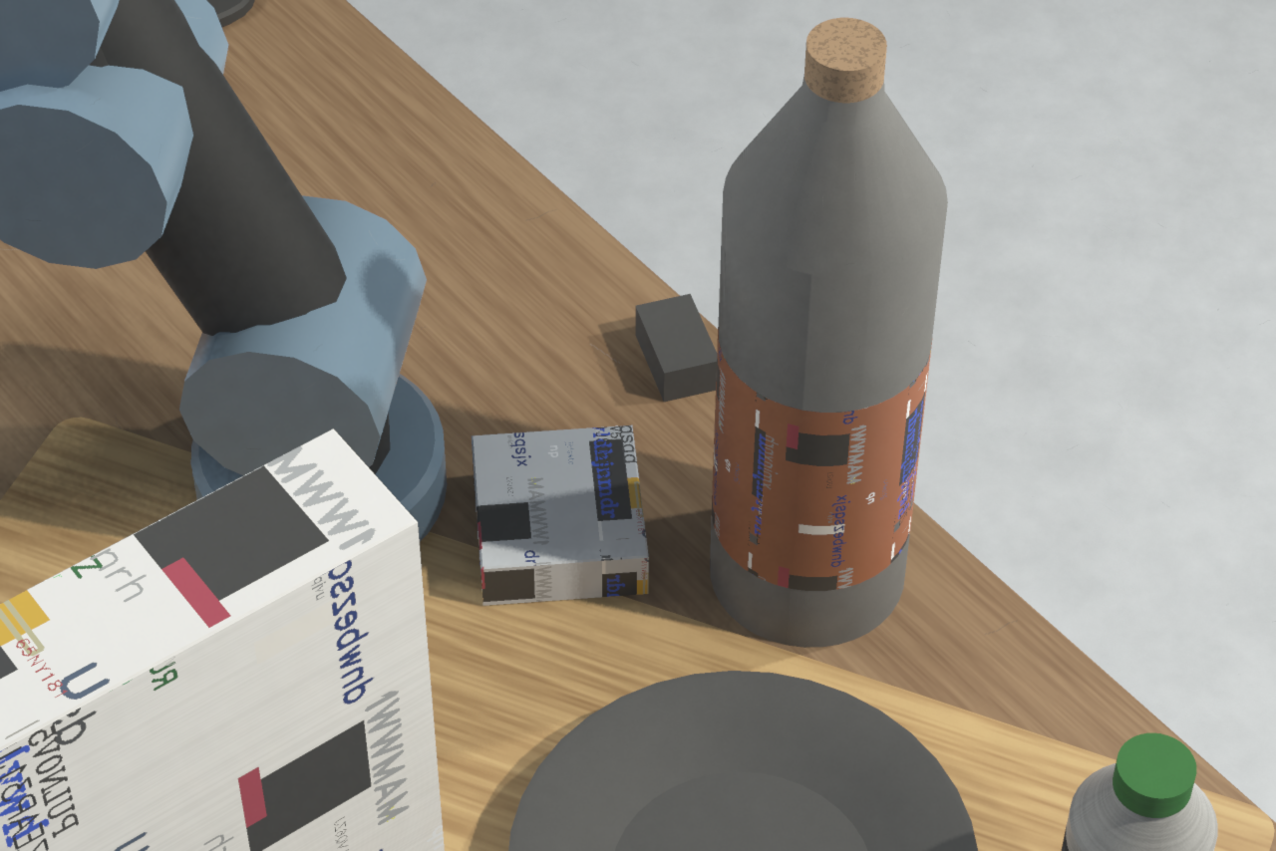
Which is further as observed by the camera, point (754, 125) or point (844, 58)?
point (754, 125)

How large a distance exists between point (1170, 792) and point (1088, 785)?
4.6 centimetres

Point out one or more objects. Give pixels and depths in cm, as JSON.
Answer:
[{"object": "bottle", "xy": [823, 351], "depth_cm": 114.9}]

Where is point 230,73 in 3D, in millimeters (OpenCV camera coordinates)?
(-214, -185, 1542)

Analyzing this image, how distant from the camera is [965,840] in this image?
120.0 centimetres

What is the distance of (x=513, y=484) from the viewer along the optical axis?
4.321 ft

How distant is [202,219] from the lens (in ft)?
3.885

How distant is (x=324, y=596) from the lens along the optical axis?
0.949 m

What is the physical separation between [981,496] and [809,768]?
1175mm

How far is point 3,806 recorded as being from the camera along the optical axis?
2.994 feet

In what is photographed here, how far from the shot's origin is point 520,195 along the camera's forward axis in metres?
1.481

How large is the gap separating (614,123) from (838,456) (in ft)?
5.005

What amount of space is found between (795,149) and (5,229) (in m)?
0.317

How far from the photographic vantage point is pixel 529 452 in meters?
1.330

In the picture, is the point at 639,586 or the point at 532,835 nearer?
the point at 532,835

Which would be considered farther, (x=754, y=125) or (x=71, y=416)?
(x=754, y=125)

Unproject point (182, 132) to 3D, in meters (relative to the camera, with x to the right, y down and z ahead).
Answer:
(-0.179, -0.116, 1.154)

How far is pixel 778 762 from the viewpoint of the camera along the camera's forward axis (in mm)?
1242
